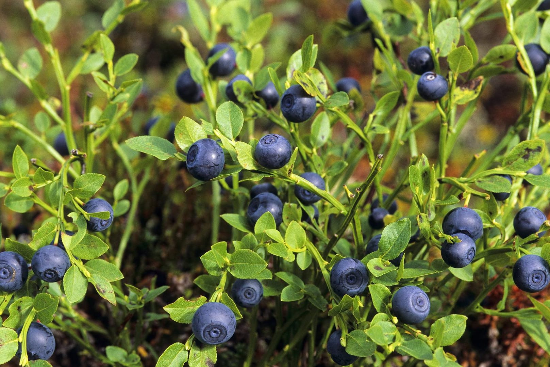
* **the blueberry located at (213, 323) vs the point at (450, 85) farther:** the point at (450, 85)
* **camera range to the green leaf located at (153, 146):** 16.2 centimeters
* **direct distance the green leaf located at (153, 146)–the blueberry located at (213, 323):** 3.8 centimeters
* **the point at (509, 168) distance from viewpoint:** 17.2 centimeters
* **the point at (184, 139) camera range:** 16.2 centimeters
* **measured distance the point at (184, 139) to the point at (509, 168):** 7.0 centimeters
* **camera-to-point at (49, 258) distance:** 15.7 centimeters
